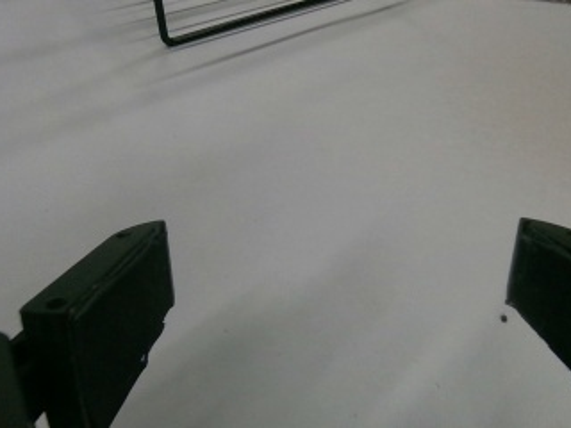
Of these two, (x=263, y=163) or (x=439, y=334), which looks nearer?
(x=439, y=334)

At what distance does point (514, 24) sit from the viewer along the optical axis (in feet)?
0.967

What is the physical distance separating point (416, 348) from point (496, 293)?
44 millimetres

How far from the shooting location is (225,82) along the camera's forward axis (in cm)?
21.0

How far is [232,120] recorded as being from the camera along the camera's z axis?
193mm

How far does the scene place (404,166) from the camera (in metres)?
0.187

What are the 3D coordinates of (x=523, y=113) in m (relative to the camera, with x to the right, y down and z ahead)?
(0.143, -0.060, 0.225)

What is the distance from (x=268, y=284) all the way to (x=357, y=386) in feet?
0.150

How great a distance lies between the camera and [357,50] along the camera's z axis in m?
0.244

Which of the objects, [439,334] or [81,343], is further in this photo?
[439,334]

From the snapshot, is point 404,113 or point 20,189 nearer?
point 20,189

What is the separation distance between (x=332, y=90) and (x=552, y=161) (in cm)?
12.5

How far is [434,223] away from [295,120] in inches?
3.37

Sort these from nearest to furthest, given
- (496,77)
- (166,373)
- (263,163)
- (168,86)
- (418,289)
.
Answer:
(166,373) → (418,289) → (263,163) → (168,86) → (496,77)

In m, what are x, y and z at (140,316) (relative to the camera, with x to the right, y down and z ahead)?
(-0.030, 0.021, 0.080)

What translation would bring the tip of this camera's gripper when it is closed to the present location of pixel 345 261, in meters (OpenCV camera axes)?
(0.010, 0.011, 0.038)

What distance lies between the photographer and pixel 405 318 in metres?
0.139

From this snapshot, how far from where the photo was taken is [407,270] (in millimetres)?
152

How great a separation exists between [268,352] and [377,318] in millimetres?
41

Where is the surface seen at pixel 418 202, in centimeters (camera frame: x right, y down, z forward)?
(6.0, -0.5, 17.3)

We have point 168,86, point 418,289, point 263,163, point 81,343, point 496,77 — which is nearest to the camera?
point 81,343

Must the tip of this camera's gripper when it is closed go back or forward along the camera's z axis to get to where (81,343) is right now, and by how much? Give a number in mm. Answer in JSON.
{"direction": "back", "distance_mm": 50}

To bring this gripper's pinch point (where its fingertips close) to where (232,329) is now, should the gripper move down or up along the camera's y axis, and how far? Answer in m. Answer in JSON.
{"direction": "down", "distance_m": 0.031}

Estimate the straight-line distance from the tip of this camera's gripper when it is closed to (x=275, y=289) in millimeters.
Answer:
39

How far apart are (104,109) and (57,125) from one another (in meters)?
0.021

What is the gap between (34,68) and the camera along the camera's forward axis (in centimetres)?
20.0

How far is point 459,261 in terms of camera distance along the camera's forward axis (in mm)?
157
